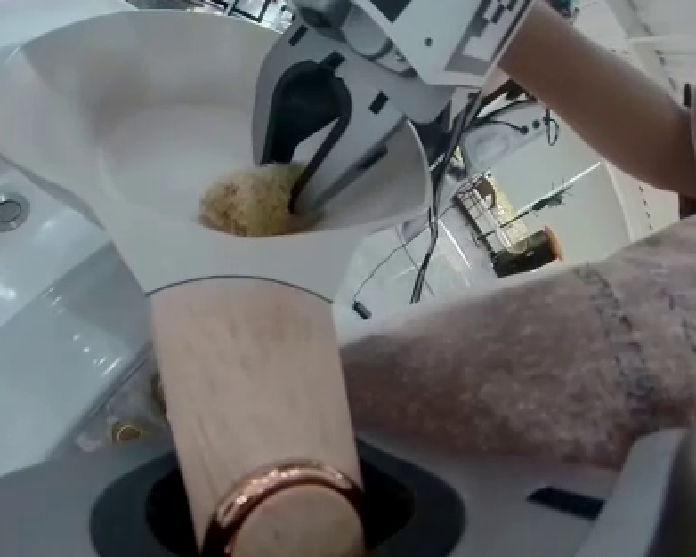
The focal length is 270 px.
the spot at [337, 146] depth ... 0.151 metres
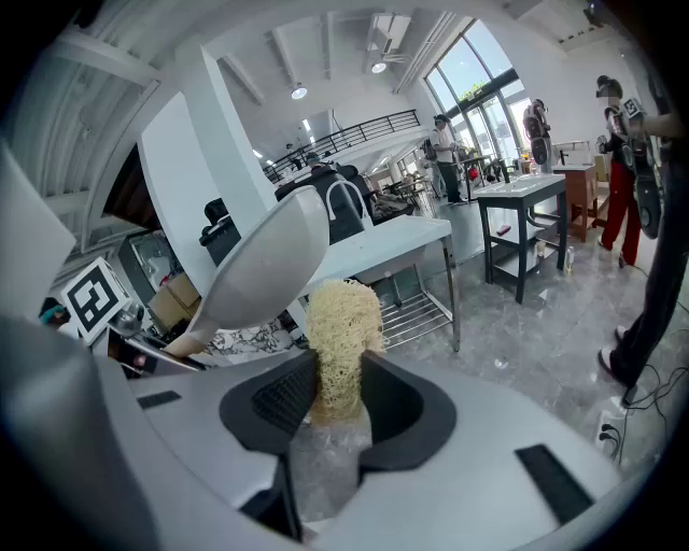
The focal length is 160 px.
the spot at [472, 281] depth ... 1.224 metres
